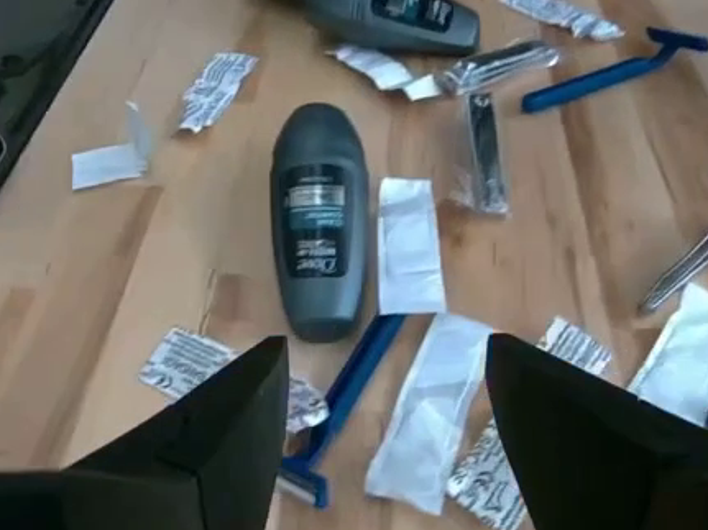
Estimate, in the real 3D scene, the distance from point (x=12, y=68) to the blue razor at (x=352, y=386).
295 millimeters.
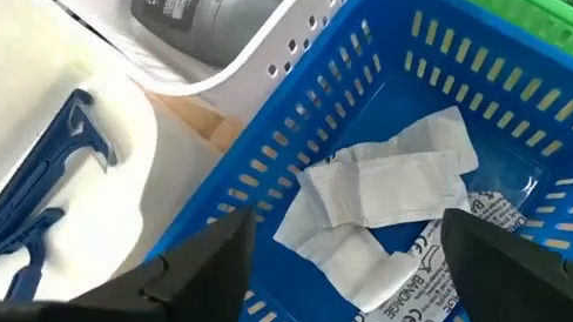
Estimate, in the real 3D scene, the distance from point (x=393, y=26) to point (x=137, y=143).
145 millimeters.
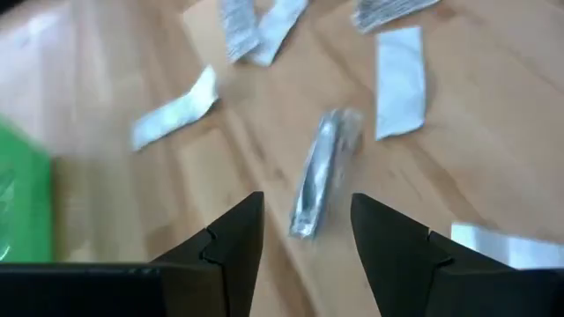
Estimate, in the real 3D scene, the distance from point (x=313, y=65) to the long silvery packet at (x=322, y=176).
89 millimeters.
